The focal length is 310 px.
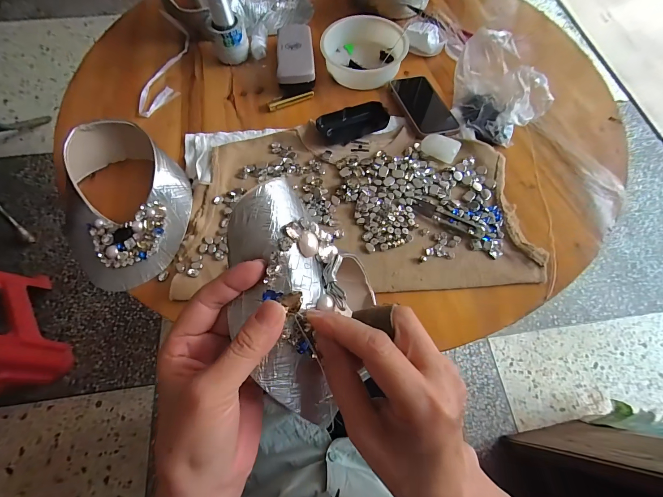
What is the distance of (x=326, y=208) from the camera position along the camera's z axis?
0.433 meters

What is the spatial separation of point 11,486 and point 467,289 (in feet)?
4.387

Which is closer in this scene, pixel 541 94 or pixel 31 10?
pixel 541 94

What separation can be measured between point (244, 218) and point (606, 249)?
1.491m

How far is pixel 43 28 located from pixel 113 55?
1658 millimetres

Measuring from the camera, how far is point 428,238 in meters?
0.415

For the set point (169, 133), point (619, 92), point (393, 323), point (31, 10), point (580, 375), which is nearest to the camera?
point (393, 323)

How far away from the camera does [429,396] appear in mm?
153

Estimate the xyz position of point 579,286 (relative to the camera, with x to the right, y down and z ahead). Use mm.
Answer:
(900, 139, 1135)

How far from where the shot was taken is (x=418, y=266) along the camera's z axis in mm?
400

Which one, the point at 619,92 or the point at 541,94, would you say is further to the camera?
the point at 619,92

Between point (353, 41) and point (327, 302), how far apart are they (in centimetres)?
56.2

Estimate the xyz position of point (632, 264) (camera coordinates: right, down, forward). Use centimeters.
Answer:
(109.9, 5.8, 114.2)

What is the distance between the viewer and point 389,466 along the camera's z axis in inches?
6.71

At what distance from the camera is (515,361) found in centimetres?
103.1

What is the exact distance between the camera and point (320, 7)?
2.129 ft

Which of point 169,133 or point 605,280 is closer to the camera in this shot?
point 169,133

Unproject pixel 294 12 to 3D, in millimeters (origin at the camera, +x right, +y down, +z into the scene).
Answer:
(-74, -481, 637)

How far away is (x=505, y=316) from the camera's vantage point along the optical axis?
37.7cm

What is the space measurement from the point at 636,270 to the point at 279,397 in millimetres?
1475

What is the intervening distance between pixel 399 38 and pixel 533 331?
101.8cm

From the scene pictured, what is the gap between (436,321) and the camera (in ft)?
1.230

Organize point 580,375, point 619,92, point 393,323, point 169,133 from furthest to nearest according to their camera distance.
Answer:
point 619,92, point 580,375, point 169,133, point 393,323
